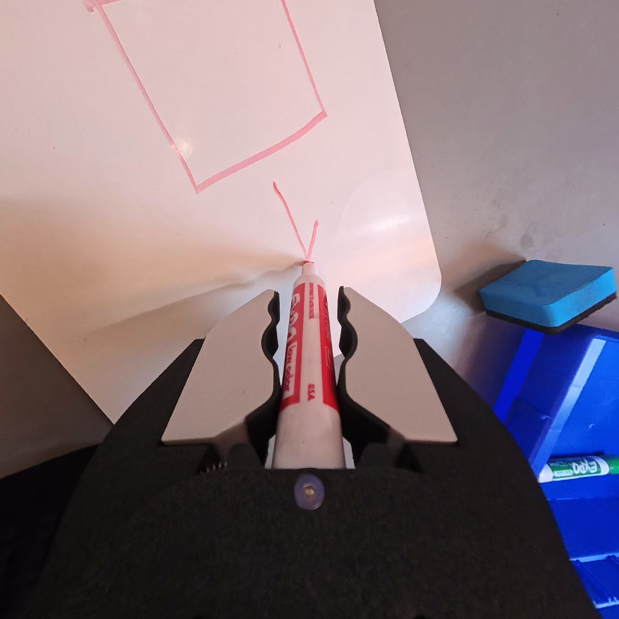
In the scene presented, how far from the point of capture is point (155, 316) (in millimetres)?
149

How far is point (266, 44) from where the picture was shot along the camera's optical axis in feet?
0.413

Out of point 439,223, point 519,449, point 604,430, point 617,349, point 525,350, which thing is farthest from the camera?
point 604,430

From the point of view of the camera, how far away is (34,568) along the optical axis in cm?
15.2

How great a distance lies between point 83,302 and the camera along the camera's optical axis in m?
0.139

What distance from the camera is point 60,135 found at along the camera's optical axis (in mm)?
119

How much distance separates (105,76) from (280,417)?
0.540 feet

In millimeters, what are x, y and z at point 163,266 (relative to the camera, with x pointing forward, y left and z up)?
(142, 80, 24)

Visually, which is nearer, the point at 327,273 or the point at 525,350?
the point at 327,273

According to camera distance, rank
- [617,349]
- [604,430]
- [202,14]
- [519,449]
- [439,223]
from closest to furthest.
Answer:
1. [519,449]
2. [202,14]
3. [439,223]
4. [617,349]
5. [604,430]

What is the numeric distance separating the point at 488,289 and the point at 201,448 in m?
0.203

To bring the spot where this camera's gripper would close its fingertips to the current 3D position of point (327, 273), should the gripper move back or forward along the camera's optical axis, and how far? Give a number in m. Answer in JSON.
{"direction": "forward", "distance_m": 0.019}

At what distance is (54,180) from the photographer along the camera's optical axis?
12.3 centimetres

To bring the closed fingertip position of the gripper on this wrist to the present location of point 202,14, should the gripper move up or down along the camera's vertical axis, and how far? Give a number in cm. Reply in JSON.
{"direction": "up", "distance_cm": 12.6}

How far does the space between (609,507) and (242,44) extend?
0.528 m

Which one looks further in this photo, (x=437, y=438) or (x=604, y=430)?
(x=604, y=430)

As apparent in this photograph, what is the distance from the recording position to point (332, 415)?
71 millimetres

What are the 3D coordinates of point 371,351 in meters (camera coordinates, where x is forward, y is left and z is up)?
(0.088, -0.021, -0.014)

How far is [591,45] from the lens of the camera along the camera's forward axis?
16.1 centimetres

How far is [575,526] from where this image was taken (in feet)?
0.833

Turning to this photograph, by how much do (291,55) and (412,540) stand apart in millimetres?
188

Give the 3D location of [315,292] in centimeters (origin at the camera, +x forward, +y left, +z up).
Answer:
(11.8, -0.3, 0.8)

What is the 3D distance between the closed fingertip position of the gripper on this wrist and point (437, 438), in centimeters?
9.6

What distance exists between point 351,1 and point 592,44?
6.20 inches

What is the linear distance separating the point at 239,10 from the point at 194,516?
191 mm

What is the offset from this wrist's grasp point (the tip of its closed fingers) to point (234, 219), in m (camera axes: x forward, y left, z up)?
(-0.001, 0.041, 0.041)
